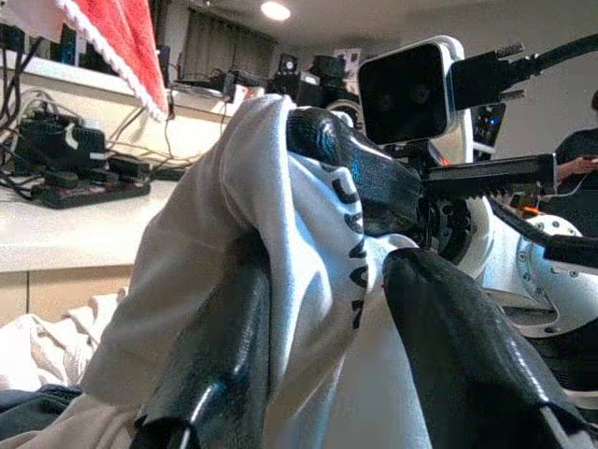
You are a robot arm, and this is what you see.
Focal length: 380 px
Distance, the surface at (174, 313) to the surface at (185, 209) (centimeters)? about 3.2 cm
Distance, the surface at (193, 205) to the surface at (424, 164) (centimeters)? about 9.4 cm
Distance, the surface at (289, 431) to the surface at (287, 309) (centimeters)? about 4.0 cm
